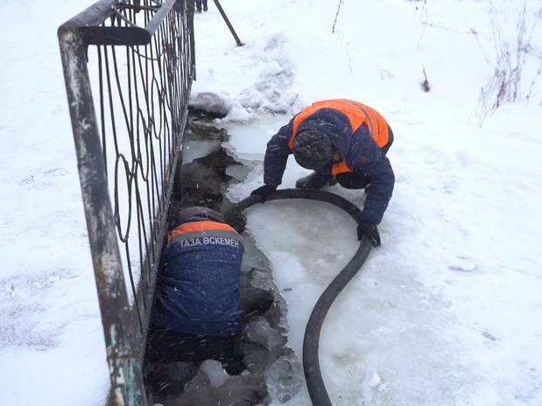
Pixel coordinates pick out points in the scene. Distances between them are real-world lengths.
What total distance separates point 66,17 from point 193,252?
18.8 feet

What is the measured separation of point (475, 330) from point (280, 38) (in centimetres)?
494

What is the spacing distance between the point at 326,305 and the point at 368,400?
21.3 inches

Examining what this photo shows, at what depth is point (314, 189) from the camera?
3.73 meters

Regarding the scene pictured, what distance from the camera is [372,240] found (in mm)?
3108

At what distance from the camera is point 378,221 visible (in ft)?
10.4

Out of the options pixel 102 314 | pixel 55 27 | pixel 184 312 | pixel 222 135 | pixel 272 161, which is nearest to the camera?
pixel 102 314

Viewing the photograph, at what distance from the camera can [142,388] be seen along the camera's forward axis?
3.50 ft

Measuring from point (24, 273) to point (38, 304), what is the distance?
238 mm

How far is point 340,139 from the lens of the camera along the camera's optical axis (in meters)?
2.90

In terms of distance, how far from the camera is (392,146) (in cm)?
434

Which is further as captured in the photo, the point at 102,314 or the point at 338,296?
the point at 338,296

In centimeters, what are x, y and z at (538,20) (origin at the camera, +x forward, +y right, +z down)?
(717, 437, -298)

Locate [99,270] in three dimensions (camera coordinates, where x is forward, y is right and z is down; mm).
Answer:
(1093, -416, 164)

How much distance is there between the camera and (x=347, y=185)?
11.9ft

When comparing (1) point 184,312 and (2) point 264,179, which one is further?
(2) point 264,179

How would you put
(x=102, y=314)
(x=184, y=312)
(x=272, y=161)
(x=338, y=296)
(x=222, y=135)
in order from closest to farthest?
1. (x=102, y=314)
2. (x=184, y=312)
3. (x=338, y=296)
4. (x=272, y=161)
5. (x=222, y=135)

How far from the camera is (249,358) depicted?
2355 mm

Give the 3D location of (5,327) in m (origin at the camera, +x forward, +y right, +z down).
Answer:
(1.89, -1.10, 0.52)

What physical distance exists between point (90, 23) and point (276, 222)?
2.30 metres

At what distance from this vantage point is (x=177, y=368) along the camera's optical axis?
2.22 metres

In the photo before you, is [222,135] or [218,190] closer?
[218,190]

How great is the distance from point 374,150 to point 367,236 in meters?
0.61
